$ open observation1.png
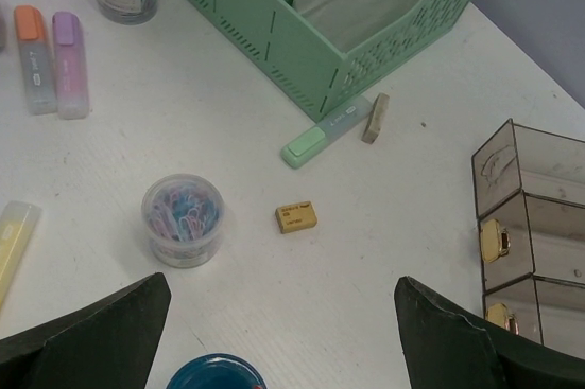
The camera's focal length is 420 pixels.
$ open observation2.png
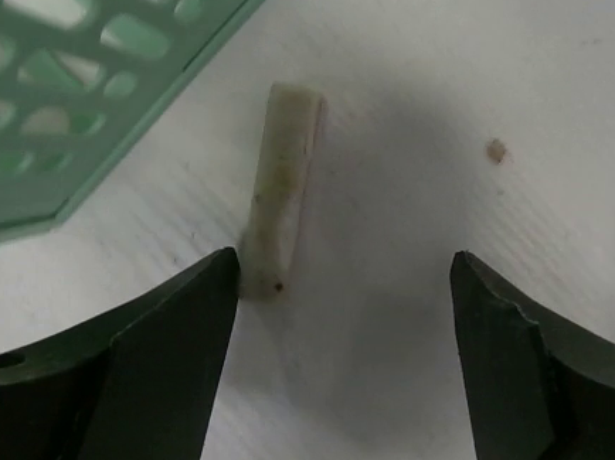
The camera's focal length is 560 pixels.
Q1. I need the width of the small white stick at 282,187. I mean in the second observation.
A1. About 0.5 inches, judging by the image.

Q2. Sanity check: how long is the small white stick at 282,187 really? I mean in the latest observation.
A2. Approximately 2.2 inches.

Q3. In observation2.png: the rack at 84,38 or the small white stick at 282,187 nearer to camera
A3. That's the rack.

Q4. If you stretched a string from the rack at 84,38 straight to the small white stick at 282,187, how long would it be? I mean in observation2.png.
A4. Approximately 2.2 inches.

